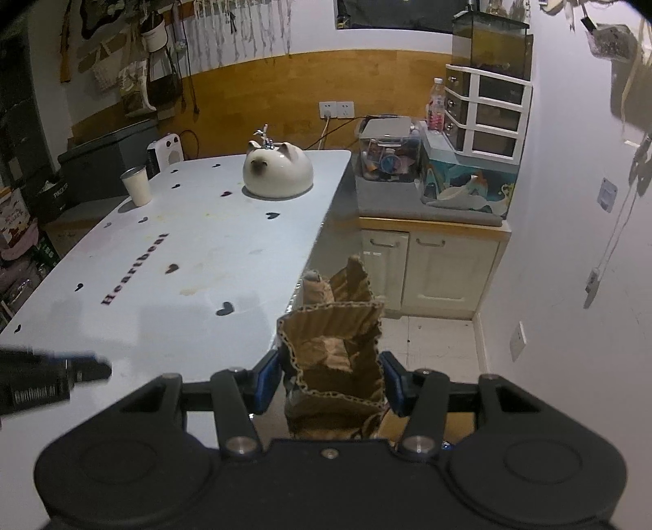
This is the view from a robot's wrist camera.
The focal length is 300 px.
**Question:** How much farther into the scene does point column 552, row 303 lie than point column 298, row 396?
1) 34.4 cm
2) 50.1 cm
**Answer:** 2

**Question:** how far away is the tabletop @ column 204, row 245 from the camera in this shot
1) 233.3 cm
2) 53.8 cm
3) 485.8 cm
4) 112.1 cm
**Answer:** 2

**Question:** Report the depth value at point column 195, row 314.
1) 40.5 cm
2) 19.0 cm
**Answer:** 1

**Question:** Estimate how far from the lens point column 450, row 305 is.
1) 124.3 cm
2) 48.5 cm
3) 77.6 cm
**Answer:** 1

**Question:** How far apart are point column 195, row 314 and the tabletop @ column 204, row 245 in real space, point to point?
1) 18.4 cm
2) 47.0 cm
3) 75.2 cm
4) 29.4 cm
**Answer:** 1

